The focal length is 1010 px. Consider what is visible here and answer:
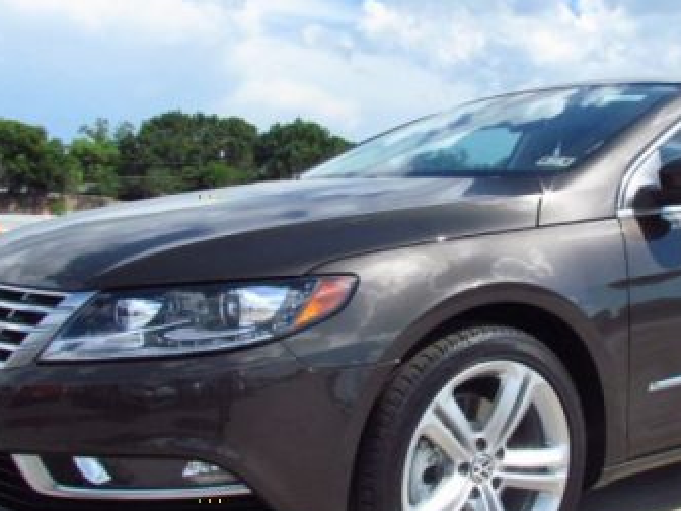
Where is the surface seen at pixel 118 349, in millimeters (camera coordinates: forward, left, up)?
(2371, 503, -216)

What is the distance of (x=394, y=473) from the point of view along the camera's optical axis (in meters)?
2.42

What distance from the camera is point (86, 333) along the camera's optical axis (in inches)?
94.9

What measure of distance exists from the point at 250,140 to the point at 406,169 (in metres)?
72.8

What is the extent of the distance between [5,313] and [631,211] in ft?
5.69

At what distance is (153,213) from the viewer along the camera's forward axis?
2.97 metres

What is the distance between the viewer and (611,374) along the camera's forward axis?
9.14 feet

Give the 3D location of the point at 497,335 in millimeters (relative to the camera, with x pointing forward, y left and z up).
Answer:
(2586, -405, -207)

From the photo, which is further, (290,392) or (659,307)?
(659,307)

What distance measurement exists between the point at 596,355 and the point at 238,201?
113 cm

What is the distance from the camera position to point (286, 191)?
319 centimetres

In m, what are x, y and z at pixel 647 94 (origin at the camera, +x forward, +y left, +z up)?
(3.31, -1.02, 0.54)

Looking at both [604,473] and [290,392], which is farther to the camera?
[604,473]

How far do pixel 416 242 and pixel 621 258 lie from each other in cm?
68

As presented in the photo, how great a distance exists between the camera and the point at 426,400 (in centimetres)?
247

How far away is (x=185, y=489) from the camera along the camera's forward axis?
2.36 metres

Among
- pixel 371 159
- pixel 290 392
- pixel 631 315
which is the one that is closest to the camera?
pixel 290 392

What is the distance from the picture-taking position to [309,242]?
8.11 ft

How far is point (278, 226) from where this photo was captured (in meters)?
2.56

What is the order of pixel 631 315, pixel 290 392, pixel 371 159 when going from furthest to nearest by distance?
pixel 371 159
pixel 631 315
pixel 290 392

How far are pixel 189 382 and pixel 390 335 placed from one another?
1.56 ft

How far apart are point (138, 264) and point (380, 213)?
0.61 metres
